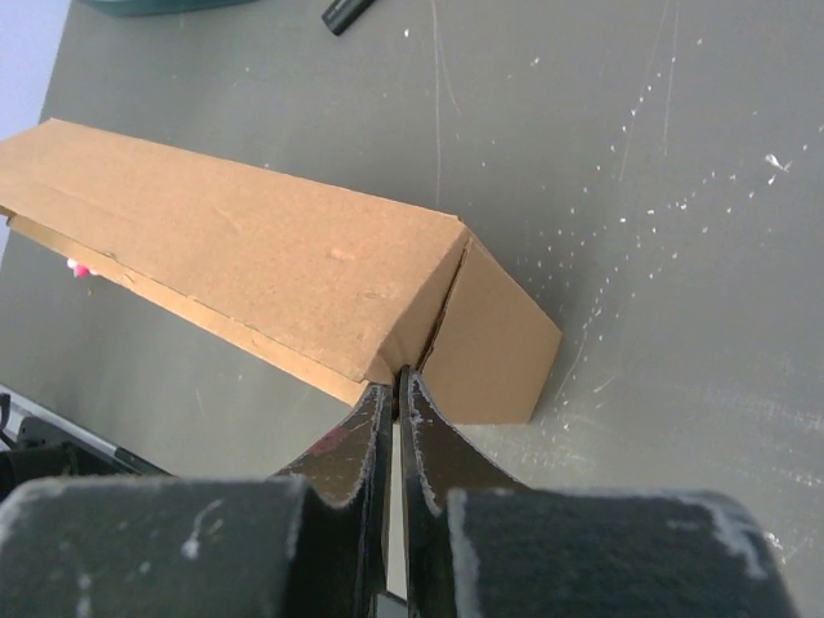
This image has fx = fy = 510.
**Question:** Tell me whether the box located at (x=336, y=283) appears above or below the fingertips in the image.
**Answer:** In the image, the box located at (x=336, y=283) is above the fingertips.

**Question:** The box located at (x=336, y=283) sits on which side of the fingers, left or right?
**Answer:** For the box located at (x=336, y=283), it's left.

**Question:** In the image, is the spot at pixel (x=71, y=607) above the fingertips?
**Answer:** No.

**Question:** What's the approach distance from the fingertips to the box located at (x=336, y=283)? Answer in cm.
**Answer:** Roughly 2.4 cm.

